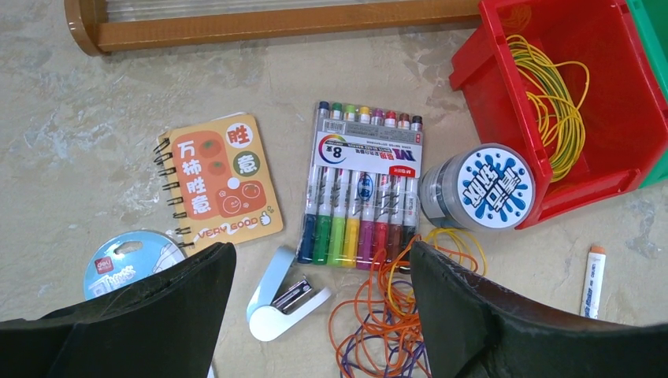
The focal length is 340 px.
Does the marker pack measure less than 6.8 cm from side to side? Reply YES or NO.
NO

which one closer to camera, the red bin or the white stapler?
the white stapler

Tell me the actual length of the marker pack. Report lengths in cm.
about 14.0 cm

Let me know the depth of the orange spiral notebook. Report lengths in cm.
about 27.9 cm

